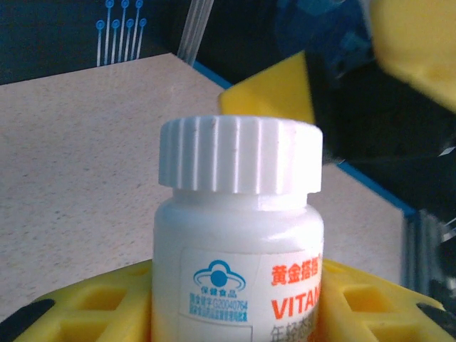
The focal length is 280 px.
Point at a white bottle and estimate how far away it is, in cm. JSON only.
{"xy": [239, 242], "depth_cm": 5.2}
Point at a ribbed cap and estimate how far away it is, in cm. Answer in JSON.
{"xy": [239, 153], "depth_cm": 5.3}
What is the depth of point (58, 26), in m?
0.461
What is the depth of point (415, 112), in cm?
12.3
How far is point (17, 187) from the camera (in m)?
0.334
